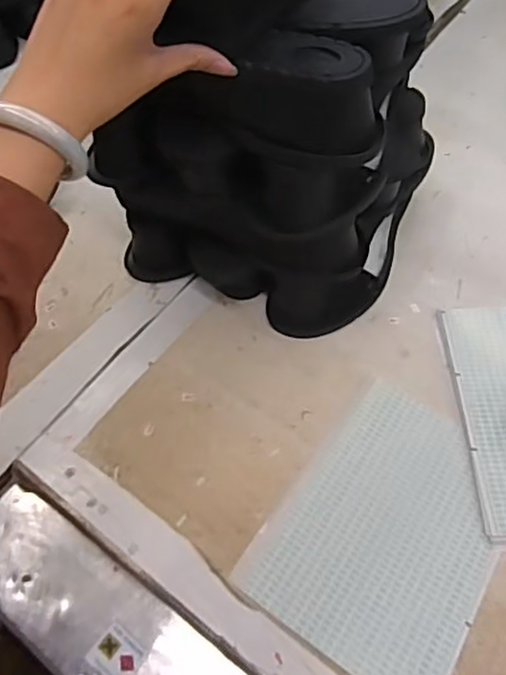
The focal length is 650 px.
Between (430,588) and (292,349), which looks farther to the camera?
(292,349)

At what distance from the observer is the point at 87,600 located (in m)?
0.53

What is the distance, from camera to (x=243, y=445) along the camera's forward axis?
1.844 ft

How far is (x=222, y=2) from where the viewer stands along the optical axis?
388 millimetres

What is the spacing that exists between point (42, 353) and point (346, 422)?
29.0 centimetres

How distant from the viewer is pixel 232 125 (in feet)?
1.51

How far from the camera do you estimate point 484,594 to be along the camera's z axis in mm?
490

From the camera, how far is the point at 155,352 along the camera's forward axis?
0.62m

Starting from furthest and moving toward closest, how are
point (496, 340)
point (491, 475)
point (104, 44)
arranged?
point (496, 340), point (491, 475), point (104, 44)

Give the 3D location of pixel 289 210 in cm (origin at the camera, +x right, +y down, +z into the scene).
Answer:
(2.9, -10.0, 49.9)

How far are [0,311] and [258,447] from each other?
0.27 m

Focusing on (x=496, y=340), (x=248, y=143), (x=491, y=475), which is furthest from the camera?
(x=496, y=340)

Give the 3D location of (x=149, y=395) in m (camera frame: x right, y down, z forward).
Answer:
(-0.091, 0.048, 0.598)

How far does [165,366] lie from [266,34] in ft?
1.02

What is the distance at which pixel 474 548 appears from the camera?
50.7 cm

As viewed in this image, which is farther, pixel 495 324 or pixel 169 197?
pixel 495 324

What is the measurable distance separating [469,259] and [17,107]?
0.48 meters

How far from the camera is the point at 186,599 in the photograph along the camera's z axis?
50.1 centimetres

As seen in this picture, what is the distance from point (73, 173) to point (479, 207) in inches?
19.13

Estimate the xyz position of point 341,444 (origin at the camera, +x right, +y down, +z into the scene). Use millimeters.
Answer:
(73, 85, 560)

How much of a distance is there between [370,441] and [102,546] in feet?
0.74

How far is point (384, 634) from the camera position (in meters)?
0.48
